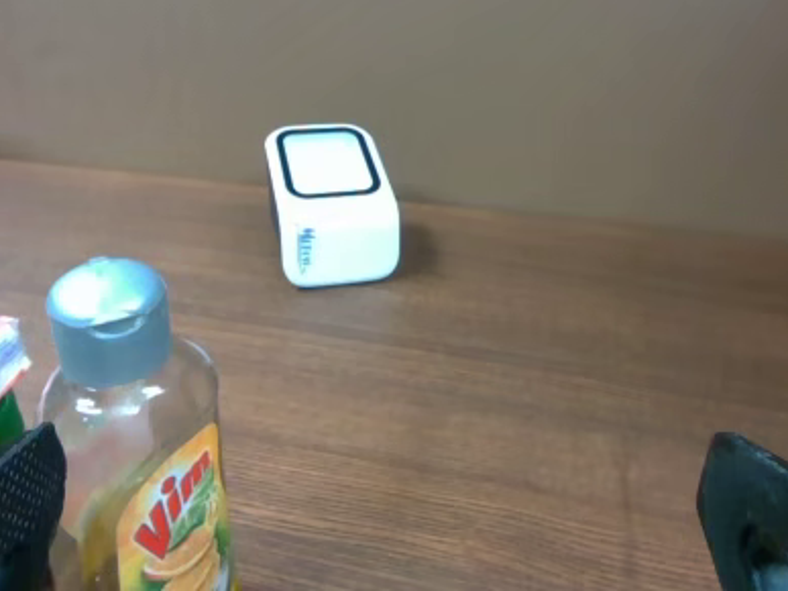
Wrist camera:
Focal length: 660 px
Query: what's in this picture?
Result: A Vim bottle with a blue-grey cap stands at the left, a white box-shaped device with a black-outlined square on top sits further back on a wood-grain surface, and dark gripper fingers show at both edges.
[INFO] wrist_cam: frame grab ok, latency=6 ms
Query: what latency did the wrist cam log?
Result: 6 ms
Query: Now find how far the scanner at (x=330, y=206) is from the object at (x=135, y=439).
Result: 306 mm
Query: To pick up the scanner at (x=330, y=206), how wide is it across?
Result: 91 mm
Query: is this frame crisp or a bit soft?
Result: A bit soft
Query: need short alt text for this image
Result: A clear Vim bottle and a white boxy device on a brown wood-grain surface.
